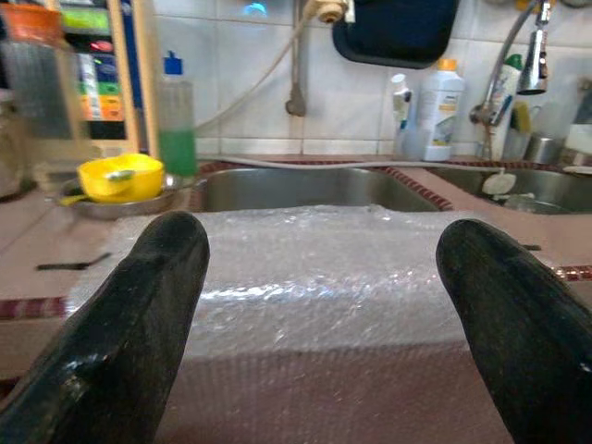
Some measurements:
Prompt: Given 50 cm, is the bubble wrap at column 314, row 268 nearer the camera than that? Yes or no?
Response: yes

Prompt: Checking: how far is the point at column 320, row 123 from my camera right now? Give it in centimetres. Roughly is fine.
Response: 86

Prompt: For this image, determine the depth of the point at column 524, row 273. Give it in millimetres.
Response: 73

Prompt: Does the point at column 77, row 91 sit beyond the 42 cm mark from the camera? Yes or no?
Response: yes

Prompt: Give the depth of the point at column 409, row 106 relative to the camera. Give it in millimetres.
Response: 769

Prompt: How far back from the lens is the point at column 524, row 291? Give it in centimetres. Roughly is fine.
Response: 7

